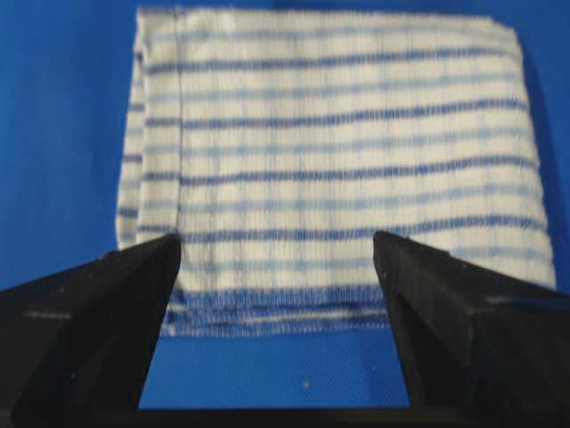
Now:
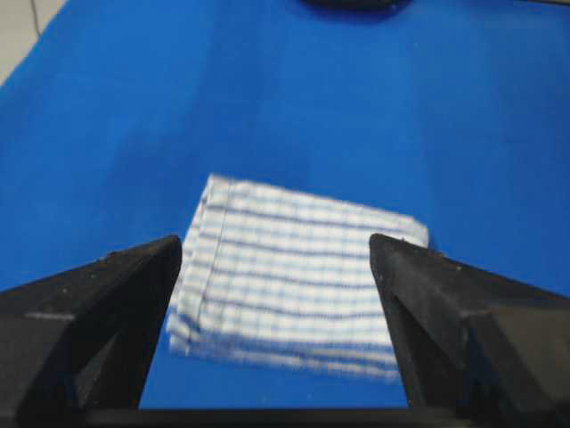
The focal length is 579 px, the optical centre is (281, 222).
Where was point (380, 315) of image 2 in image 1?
[471, 217]
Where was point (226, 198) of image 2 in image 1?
[175, 47]
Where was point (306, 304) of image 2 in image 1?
[343, 216]
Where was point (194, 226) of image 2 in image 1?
[134, 106]
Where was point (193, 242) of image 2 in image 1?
[139, 137]
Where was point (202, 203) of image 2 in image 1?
[138, 63]
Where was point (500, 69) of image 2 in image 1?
out of view
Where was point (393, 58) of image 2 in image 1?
out of view
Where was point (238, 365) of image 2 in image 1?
[254, 334]
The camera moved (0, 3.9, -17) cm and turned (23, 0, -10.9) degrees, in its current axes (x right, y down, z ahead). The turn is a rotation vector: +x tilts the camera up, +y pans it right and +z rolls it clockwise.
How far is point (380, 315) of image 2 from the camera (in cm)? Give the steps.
Same point in image 1: (471, 217)
Lens distortion: small
Without the rotation = (471, 217) rotated by (-23, 0, 10.9) degrees = (463, 502)
Shift in y = 502 − 315 = 187 px
Pixels from centre = 502 − 222 = 280 px
Depth = (focal length × move down − pixels from centre × move ahead) / shift = (579 × 3.9 − 280 × (-17)) / 187 = (2258.1 − (-4760)) / 187 = 7018.1 / 187 = 37.5 cm
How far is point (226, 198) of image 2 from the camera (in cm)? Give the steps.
Same point in image 1: (175, 47)
Lens distortion: small
Without the rotation = (175, 47) rotated by (-23, 0, 10.9) degrees = (191, 267)
Shift in y = 267 − 198 = 69 px
Pixels from centre = 267 − 222 = 45 px
Depth = (focal length × move down − pixels from centre × move ahead) / shift = (579 × 3.9 − 45 × (-17)) / 69 = (2258.1 − (-765)) / 69 = 3023.1 / 69 = 43.8 cm
